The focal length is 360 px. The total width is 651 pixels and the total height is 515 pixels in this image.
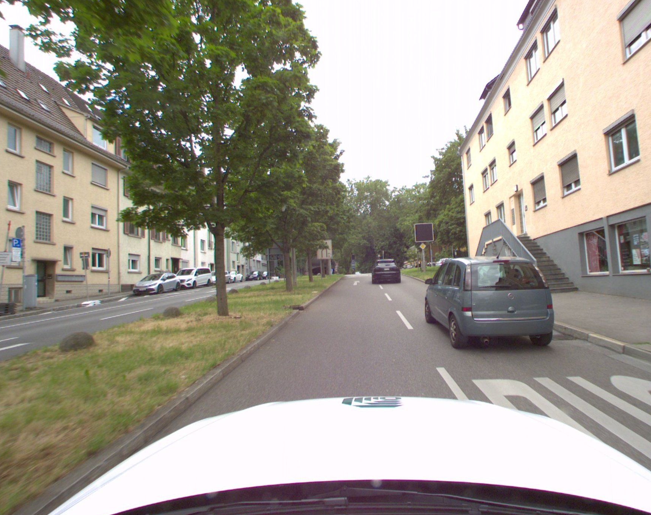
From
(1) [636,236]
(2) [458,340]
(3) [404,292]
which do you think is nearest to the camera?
(2) [458,340]

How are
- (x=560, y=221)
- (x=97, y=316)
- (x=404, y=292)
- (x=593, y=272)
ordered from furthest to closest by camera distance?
(x=404, y=292)
(x=97, y=316)
(x=560, y=221)
(x=593, y=272)

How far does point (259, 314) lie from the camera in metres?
10.0

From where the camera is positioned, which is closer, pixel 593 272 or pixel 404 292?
pixel 593 272

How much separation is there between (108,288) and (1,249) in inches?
247

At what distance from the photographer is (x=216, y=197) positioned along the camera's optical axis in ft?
34.1

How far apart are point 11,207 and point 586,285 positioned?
27744 millimetres

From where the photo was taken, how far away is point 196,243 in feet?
145

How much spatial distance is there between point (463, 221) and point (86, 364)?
28.2 metres

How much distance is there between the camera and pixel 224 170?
1051 cm

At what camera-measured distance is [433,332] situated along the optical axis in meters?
7.45

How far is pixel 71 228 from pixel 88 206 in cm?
228

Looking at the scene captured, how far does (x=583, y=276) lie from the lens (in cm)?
1168

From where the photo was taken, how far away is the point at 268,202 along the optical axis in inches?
420

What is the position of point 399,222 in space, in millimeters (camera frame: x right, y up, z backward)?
(14456, 6456, -67666)

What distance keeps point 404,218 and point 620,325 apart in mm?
63221

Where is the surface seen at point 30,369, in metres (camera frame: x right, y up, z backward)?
(-4.22, -1.61, -5.82)

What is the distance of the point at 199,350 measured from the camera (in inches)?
246

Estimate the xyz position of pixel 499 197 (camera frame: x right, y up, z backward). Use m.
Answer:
(10.18, 3.46, -20.03)

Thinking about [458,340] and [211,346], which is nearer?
[458,340]

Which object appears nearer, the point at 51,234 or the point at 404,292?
the point at 404,292

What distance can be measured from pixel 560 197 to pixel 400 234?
181 ft

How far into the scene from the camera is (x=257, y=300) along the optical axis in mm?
14093
